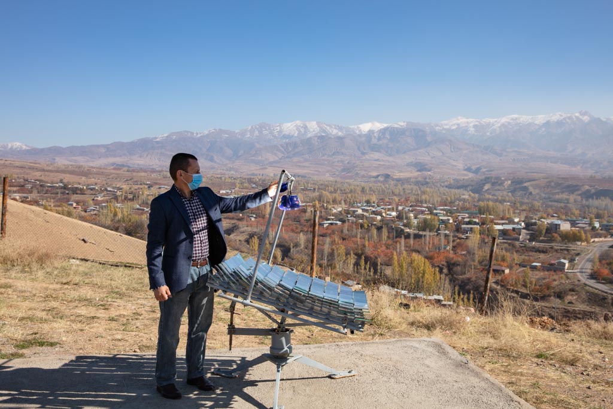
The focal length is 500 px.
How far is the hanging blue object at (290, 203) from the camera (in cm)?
411.7
